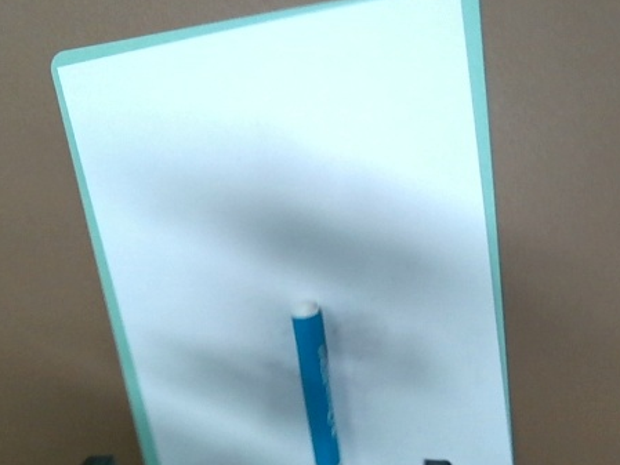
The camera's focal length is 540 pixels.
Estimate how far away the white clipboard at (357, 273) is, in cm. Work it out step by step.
Physical size ~ 22.2 cm
Edges: (111, 318), (497, 249)
Size in pixels = sqrt((497 - 111)**2 + (318 - 249)**2) = 392 px
Distance from the camera = focal length * physical size / size in pixels = 540 * 22.2 / 392 = 30.6 cm
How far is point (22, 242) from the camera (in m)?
0.306
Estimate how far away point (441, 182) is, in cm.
28.1
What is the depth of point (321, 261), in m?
0.295
